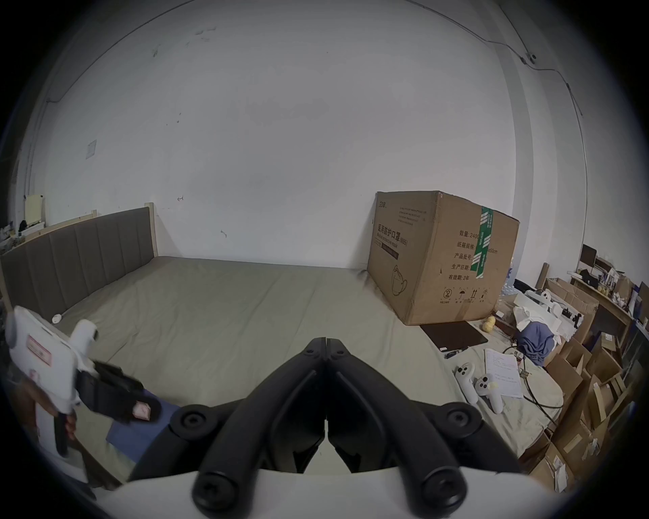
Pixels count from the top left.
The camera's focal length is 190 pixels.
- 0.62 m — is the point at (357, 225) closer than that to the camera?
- no
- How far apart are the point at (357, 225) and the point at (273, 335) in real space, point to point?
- around 0.830 m
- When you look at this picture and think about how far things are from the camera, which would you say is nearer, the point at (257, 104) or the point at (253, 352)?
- the point at (253, 352)
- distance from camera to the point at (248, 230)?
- around 1.111 m
